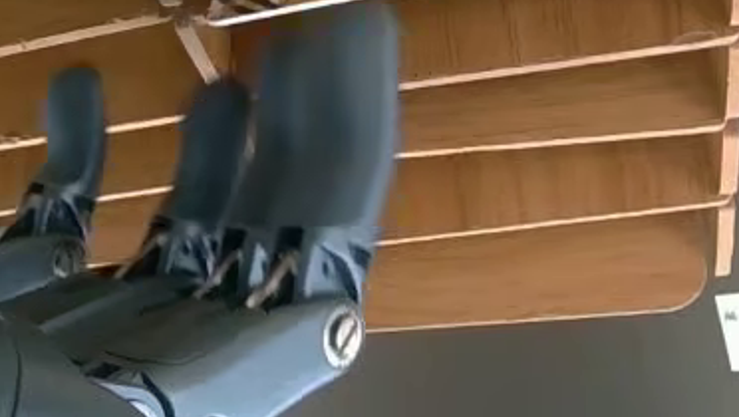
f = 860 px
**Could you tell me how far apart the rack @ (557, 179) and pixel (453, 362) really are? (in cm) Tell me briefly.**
Looks like 14.7 cm.

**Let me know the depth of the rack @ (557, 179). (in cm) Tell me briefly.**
Estimated at 20.2 cm.

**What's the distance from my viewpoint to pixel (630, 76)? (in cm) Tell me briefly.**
Estimated at 17.9 cm.

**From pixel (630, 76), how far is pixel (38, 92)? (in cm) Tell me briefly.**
12.9 cm

